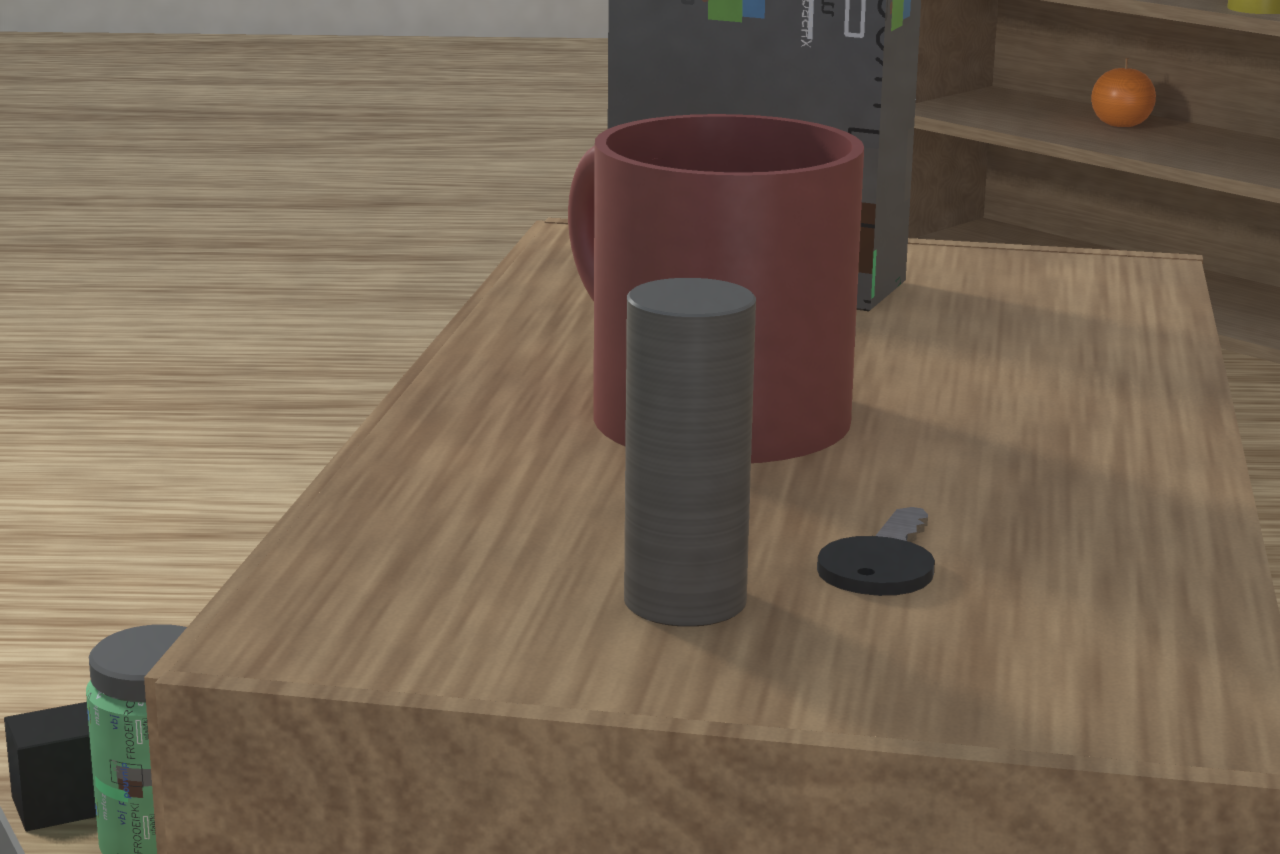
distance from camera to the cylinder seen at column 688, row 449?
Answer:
466 mm
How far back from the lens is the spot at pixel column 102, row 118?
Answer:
2793 mm
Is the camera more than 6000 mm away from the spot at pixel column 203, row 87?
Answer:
No
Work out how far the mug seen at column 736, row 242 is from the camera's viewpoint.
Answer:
552 mm
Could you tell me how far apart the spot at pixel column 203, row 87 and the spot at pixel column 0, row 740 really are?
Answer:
1840 mm
